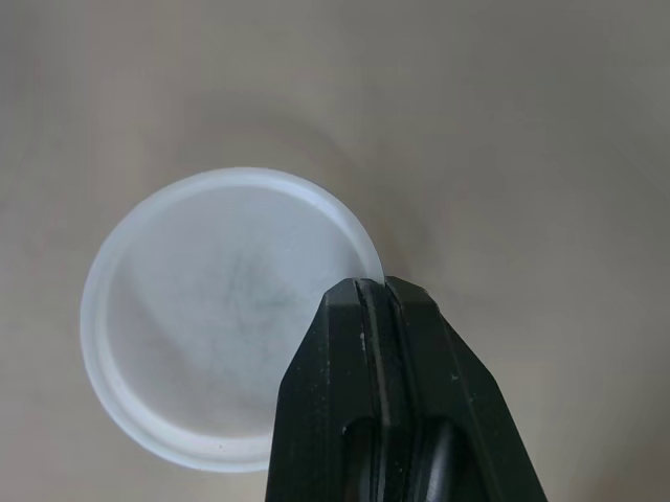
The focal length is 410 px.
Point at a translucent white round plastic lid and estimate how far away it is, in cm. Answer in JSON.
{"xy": [207, 282], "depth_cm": 9.7}
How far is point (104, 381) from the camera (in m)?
0.092
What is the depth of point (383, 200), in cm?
9.6
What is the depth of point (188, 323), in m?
0.097
